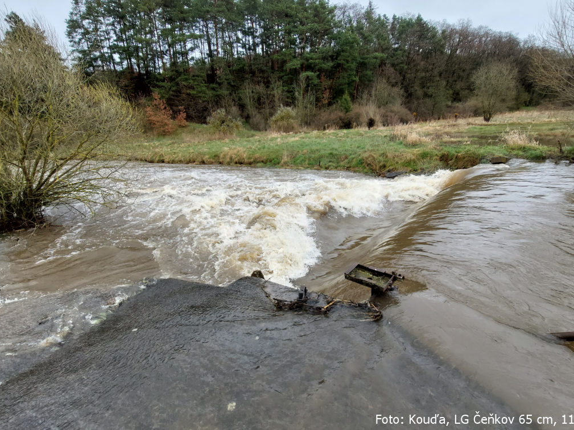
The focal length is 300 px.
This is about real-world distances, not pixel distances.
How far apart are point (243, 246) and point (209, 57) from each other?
146 feet

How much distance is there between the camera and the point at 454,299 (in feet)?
11.3

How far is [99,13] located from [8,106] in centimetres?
4229

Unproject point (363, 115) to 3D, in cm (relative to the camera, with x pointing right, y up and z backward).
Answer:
(800, 1051, -3122)

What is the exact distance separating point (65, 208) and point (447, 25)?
65.5 metres

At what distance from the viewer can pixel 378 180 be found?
12808 millimetres

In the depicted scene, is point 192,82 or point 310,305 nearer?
point 310,305

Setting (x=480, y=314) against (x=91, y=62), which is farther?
(x=91, y=62)

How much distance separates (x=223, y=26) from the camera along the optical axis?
41.5 metres

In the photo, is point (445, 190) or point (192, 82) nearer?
point (445, 190)

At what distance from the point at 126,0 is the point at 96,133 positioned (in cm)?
4047

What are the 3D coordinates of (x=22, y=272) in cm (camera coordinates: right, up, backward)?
(-519, -113, -585)

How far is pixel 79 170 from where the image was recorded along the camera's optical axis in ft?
29.2

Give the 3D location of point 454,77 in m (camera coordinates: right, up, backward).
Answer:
(26.64, 21.86, -47.22)

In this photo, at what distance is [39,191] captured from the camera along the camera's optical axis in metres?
8.11

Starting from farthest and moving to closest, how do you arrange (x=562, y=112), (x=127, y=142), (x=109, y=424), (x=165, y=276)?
(x=562, y=112) > (x=127, y=142) > (x=165, y=276) > (x=109, y=424)

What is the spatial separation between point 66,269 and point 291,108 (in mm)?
30230

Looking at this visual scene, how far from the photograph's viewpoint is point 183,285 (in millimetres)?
4584

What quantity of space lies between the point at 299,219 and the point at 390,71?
43.6 metres

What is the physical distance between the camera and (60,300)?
4.39 meters

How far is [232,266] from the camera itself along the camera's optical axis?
231 inches

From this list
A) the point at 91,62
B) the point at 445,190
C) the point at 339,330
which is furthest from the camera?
the point at 91,62

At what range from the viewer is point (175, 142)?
28.3m
